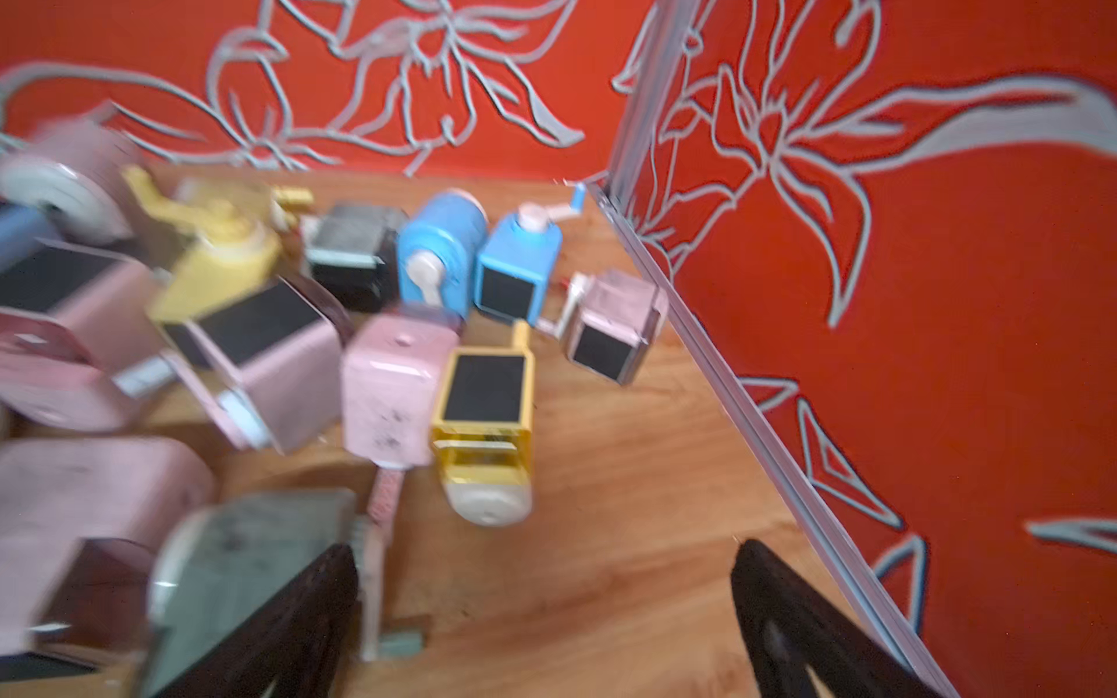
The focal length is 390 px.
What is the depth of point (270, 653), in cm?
6.8
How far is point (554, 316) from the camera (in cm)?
36.2
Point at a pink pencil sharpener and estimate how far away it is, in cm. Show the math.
Position in the image: (397, 355)
Opposite edges: (342, 370), (438, 393)
Size in the image = √((438 − 342)² + (393 − 370)²) = 99 px
Real size ≈ 4.9 cm
Depth = focal length × real size / size in the image = 390 × 4.9 / 99 = 19.3 cm
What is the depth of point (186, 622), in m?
0.142
